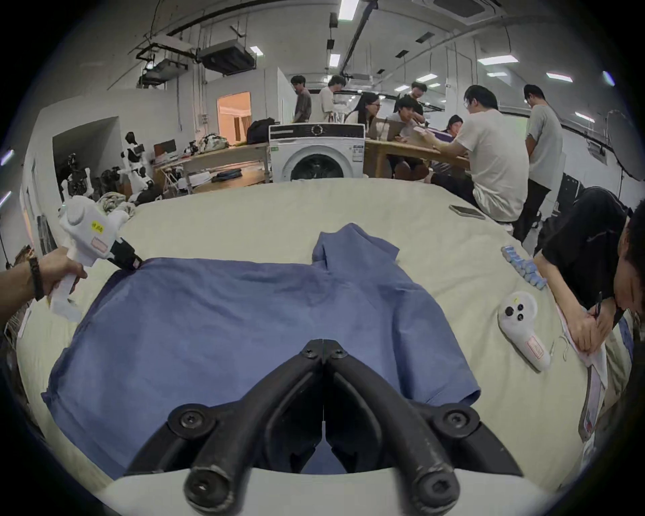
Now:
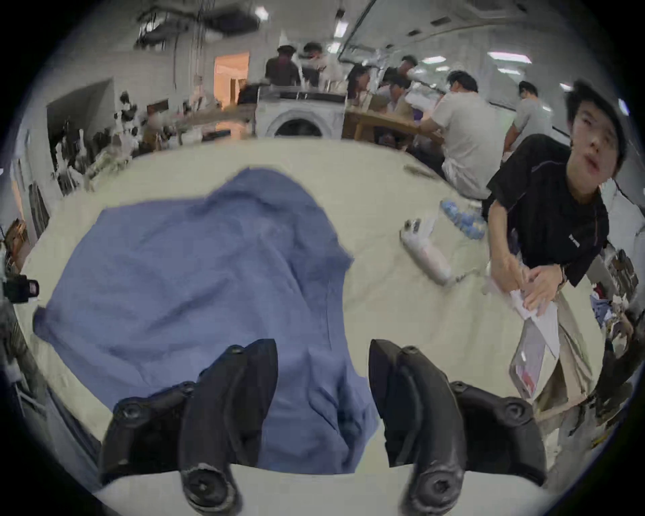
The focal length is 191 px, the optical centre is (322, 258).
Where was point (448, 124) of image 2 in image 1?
[474, 148]
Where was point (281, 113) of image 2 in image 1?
[297, 150]
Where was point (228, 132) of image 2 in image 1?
[238, 171]
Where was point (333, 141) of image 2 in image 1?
[362, 181]
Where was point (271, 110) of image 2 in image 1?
[286, 148]
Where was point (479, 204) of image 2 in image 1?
[510, 228]
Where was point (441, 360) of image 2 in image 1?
out of view
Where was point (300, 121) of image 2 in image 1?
[317, 156]
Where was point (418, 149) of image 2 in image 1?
[444, 177]
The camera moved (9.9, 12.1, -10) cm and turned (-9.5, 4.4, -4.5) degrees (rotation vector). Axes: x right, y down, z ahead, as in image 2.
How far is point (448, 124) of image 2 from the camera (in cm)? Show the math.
Match in image 1: (474, 148)
Lens distortion: too large to triangulate
Depth by eye ~ 76.8 cm
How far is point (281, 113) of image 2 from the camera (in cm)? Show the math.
Match in image 1: (297, 150)
Lens distortion: too large to triangulate
Depth by eye ~ 100.2 cm
